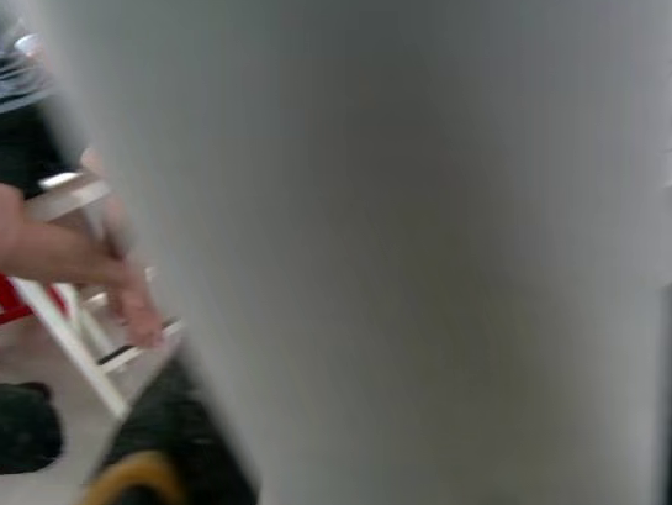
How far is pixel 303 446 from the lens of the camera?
0.236ft

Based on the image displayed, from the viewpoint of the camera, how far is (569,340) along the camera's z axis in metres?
0.063

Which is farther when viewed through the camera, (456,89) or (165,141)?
(165,141)

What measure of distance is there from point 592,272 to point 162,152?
2.42 inches

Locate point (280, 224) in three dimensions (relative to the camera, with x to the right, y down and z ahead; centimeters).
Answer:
(-0.7, -0.4, 6.3)

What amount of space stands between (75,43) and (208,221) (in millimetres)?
29

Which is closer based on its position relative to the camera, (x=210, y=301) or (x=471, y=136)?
(x=471, y=136)

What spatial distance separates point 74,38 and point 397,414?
0.064m

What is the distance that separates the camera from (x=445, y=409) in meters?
0.063

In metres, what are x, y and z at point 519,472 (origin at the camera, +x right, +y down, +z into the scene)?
(0.024, 0.028, 0.063)

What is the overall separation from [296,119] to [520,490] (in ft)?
0.179

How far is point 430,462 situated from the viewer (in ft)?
0.213

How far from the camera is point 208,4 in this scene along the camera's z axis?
0.199ft

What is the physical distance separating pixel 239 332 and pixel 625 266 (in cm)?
5.2

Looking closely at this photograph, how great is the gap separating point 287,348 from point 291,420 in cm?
1.2

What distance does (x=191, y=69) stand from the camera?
6.9cm

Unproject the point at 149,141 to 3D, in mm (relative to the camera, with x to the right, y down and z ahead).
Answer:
(-27, -16, 74)

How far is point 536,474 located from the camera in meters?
0.063

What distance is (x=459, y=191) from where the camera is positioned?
2.12 inches

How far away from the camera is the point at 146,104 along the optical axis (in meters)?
0.072
